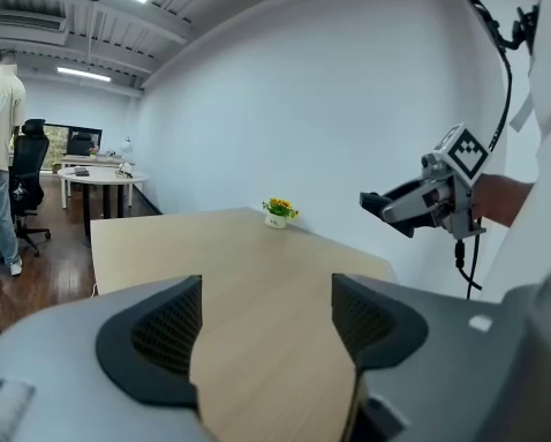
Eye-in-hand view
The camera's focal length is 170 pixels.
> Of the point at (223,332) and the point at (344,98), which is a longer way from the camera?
the point at (344,98)
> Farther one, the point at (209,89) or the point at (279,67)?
the point at (209,89)
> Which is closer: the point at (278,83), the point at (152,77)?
the point at (278,83)
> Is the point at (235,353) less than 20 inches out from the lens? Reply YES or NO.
YES
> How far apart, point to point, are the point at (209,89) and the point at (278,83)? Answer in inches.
about 37.4 inches
